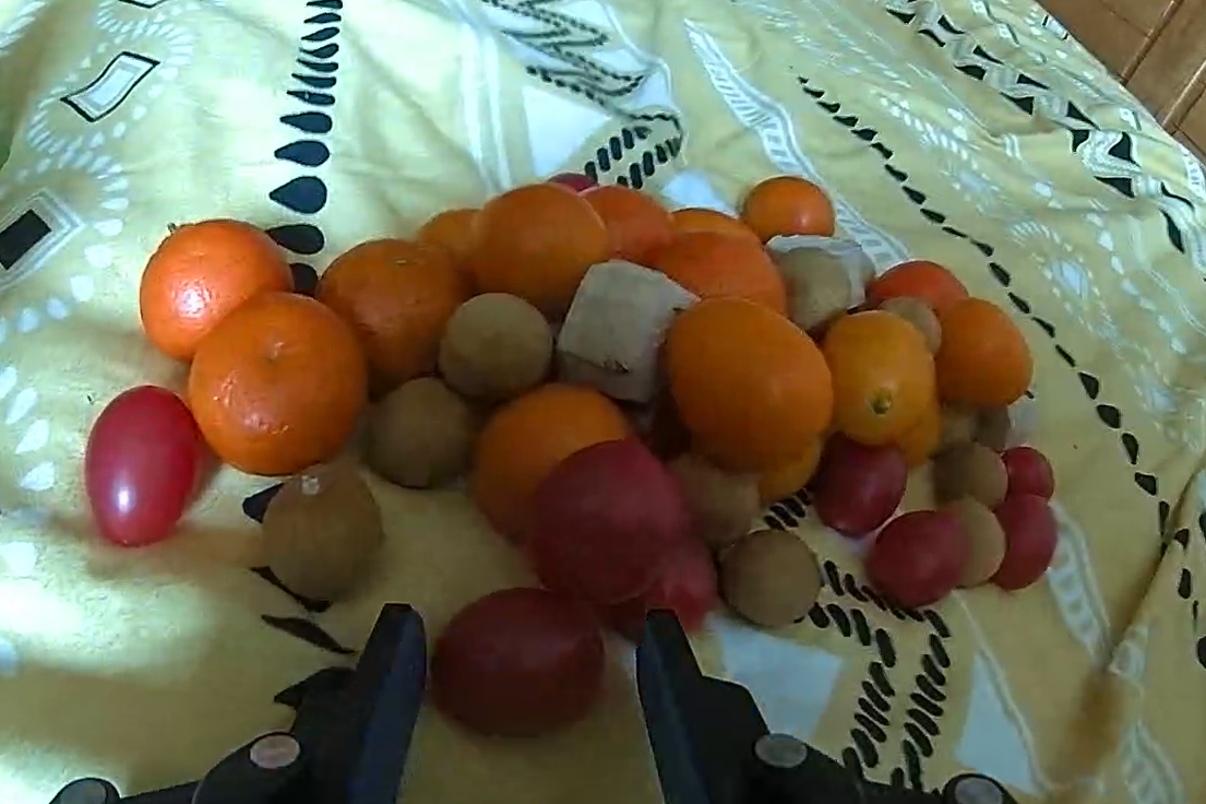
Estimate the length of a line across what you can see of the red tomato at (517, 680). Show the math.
Physical span ≈ 2.7 cm
Opposite edges: (517, 588), (517, 739)
Span in the image = 739 − 588 = 151 px
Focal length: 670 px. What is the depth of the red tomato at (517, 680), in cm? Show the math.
Depth = focal length × physical span ÷ span in the image = 670 × 2.7 ÷ 151 = 12.0 cm
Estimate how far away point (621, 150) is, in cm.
23.2
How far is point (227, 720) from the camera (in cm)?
9.6
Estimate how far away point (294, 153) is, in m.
0.190
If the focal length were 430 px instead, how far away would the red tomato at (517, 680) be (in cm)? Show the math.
Depth = focal length × physical span ÷ span in the image = 430 × 2.7 ÷ 151 = 7.7 cm
